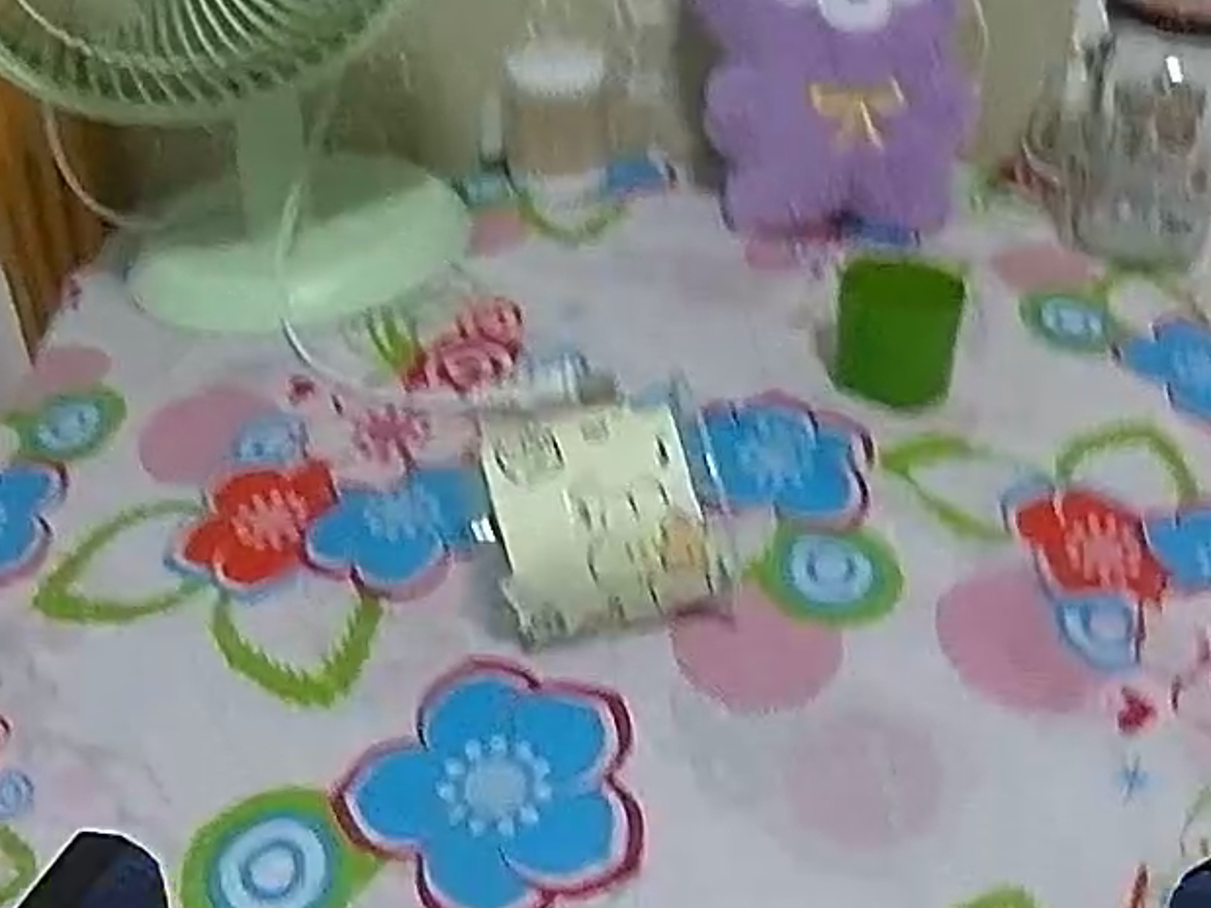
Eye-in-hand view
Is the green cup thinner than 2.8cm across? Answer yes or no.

No.

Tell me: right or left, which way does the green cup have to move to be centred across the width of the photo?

left

